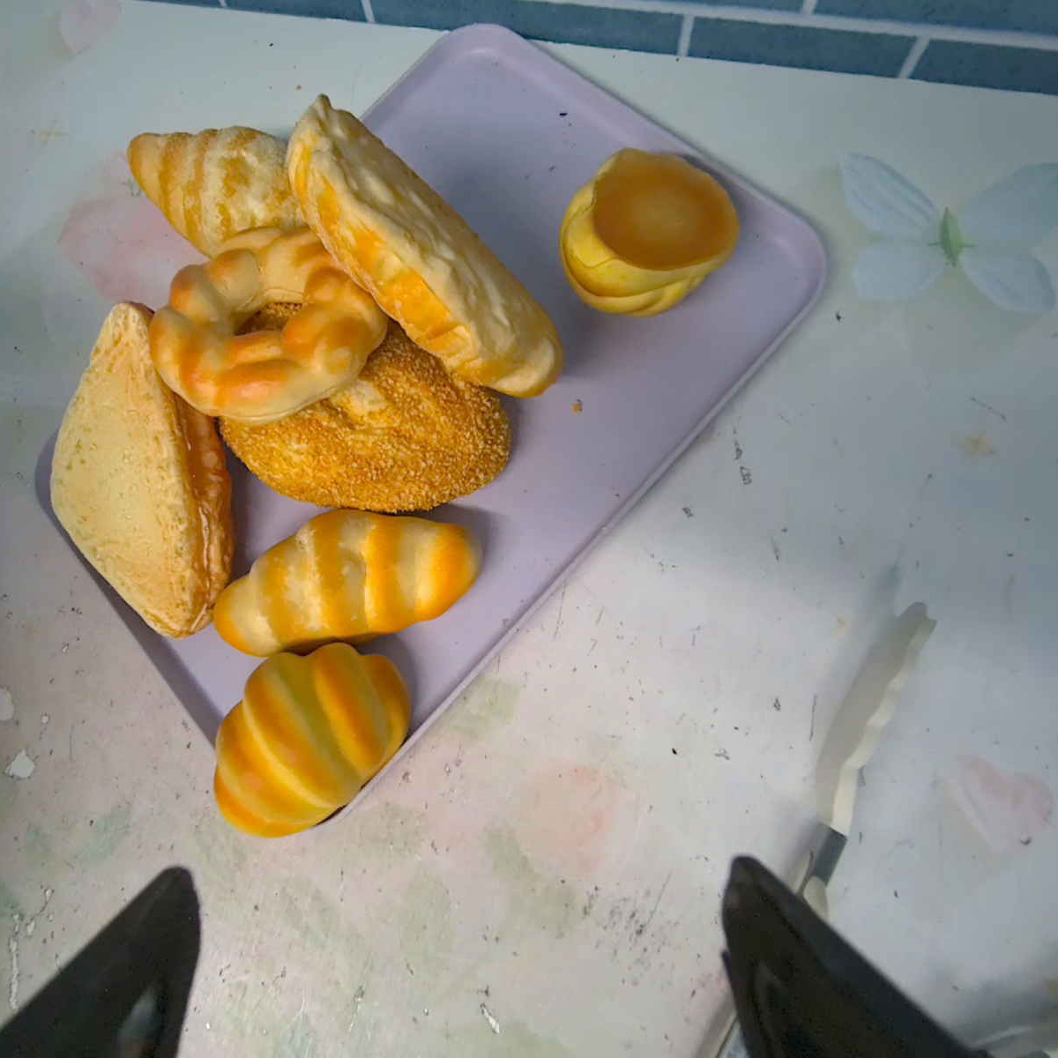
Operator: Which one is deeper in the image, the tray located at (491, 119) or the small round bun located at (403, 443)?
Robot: The farther one is the tray.
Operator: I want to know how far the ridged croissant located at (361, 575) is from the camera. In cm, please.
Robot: About 27 centimetres from the camera.
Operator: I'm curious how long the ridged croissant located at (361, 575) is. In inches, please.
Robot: 5 inches or so.
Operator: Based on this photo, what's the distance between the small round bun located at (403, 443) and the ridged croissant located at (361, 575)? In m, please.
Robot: About 0.06 metres apart.
